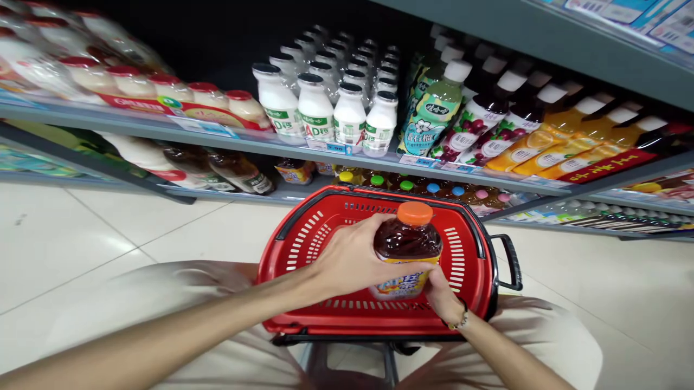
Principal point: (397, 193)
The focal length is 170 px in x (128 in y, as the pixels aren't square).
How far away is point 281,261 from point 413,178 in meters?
0.468

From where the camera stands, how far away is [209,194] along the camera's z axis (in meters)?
0.574

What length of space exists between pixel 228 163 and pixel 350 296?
543mm

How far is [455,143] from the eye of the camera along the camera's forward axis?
1.030 feet

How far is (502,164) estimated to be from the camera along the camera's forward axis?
0.377 meters

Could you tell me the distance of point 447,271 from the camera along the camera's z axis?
52.4 cm

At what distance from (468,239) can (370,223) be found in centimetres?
36.2

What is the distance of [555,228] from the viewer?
936 mm

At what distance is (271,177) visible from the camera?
59.5 cm

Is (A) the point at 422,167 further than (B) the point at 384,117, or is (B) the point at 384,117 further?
(A) the point at 422,167

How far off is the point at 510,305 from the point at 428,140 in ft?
1.507

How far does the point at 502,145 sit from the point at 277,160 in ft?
1.962

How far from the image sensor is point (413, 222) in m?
0.195

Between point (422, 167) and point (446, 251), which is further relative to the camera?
point (446, 251)

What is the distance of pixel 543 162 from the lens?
364 millimetres

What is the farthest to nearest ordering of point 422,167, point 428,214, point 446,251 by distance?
point 446,251
point 422,167
point 428,214

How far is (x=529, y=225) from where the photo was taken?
33.50 inches

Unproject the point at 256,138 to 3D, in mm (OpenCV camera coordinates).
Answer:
(-254, -131, 311)

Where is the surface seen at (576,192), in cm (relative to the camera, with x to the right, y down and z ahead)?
(47.7, -0.4, 46.0)

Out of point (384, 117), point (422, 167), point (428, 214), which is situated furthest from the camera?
point (422, 167)

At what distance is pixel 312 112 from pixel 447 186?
0.504 m

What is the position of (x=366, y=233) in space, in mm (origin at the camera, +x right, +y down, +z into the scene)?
(-36, 61, 198)
